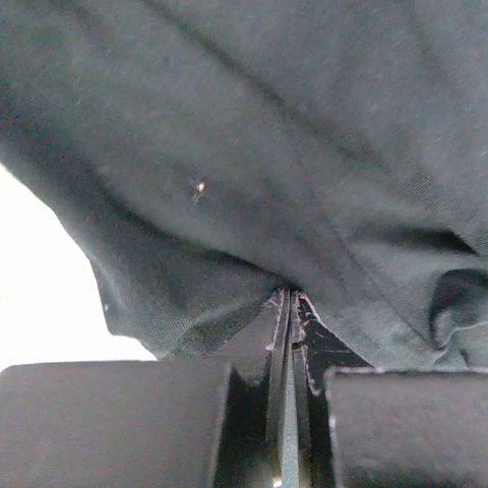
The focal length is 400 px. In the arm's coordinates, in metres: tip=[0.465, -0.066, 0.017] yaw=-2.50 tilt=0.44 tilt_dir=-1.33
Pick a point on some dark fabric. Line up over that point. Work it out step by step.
Dark fabric: at (401, 160)
Going straight down, the gripper lands at: (290, 299)
Offset right in the image ≈ 0.034 m
Offset up in the image ≈ 0.053 m
Image right, in the arm's axes = (cos(yaw), sin(yaw)) = (cos(-2.50), sin(-2.50)) = (-0.801, -0.598)
Image up, in the arm's axes = (-sin(yaw), cos(yaw)) = (0.598, -0.801)
Move = offset right × image right + offset up × image up = 0.034 × (-0.801, -0.598) + 0.053 × (0.598, -0.801) = (0.004, -0.063) m
Goal = tip + move = (0.465, -0.066) + (0.004, -0.063) = (0.469, -0.129) m
Distance to move = √(0.004² + (-0.063)²) = 0.063 m
Already lined up (within 0.02 m)? 0.063 ≥ 0.02, so no
